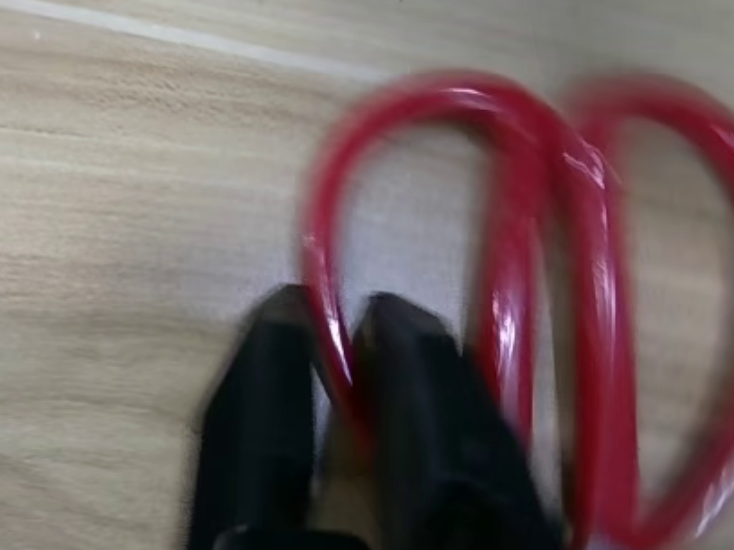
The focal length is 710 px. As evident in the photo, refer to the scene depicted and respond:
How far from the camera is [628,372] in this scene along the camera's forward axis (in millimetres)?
119

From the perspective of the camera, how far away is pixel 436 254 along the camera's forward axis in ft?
0.399

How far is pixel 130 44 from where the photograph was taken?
0.124 m

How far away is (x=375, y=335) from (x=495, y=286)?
0.023 metres

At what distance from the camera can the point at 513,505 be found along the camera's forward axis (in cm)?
7.7

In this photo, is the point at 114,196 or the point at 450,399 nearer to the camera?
the point at 450,399

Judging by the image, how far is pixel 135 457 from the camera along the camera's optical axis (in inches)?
4.56

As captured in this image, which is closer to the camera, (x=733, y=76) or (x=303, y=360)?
(x=303, y=360)

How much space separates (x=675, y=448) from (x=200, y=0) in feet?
0.372

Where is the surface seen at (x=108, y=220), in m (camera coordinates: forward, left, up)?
(0.121, 0.045, 0.010)

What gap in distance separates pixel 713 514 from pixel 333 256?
7.5 centimetres

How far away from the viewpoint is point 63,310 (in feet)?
0.388

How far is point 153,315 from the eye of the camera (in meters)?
0.120

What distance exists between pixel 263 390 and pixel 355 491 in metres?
0.035

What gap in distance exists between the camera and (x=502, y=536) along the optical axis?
7.3 cm

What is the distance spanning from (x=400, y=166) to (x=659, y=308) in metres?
0.050

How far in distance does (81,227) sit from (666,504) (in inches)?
4.30

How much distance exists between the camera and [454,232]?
12.3cm

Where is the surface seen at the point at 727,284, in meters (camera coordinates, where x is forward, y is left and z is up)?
(0.128, -0.061, -0.002)

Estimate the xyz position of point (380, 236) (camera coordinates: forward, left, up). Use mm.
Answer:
(121, -2, 6)

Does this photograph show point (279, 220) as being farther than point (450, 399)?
Yes
